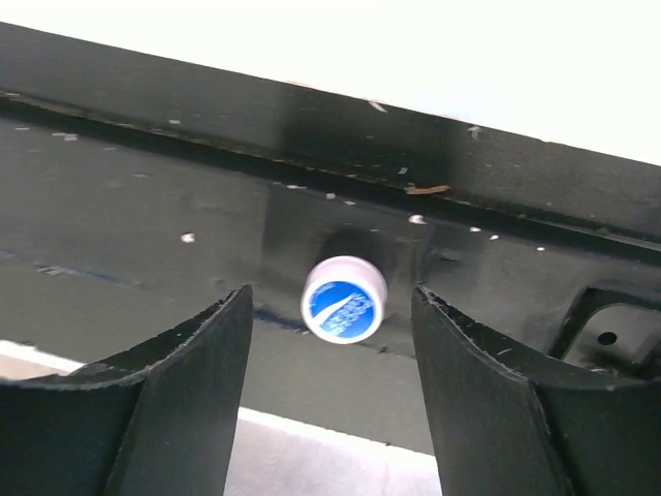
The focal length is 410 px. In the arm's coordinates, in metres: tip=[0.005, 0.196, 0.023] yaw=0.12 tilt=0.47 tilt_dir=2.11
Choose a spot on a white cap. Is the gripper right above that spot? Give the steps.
White cap: at (345, 293)
Where the gripper would land: (331, 296)
Gap right in the picture: about 0.007 m
Gap up in the picture: about 0.005 m
Picture right, in the arm's axes = (cos(yaw), sin(yaw)) = (cos(0.12), sin(0.12)) = (0.993, 0.120)
Picture up, in the arm's axes = (-sin(yaw), cos(yaw)) = (-0.120, 0.993)
Move = gap right * picture right + gap up * picture up = 0.007 * (0.993, 0.120) + 0.005 * (-0.120, 0.993) = (0.006, 0.006) m
New position = tip + move = (0.005, 0.196) + (0.006, 0.006) = (0.011, 0.202) m
Length of the move = sqrt(0.006^2 + 0.006^2) = 0.008 m
Lined up (within 0.02 m)? 0.008 < 0.02, so yes
